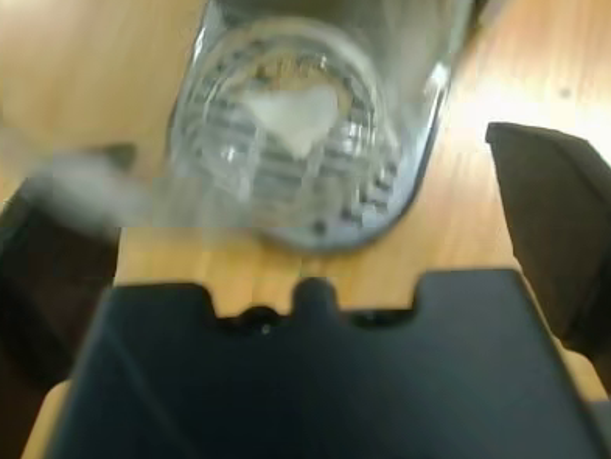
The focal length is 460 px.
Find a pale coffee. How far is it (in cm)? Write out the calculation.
Pixel: (289, 109)
Edge pixels: (261, 126), (337, 117)
Size in pixels = √((337 - 261)² + (126 - 117)²) = 77 px
Real size ≈ 2.4 cm
Depth = focal length × real size / size in pixels = 460 × 2.4 / 77 = 14.3 cm
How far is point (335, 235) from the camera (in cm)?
13.9
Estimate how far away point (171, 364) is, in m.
0.049
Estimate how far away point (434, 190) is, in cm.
16.3
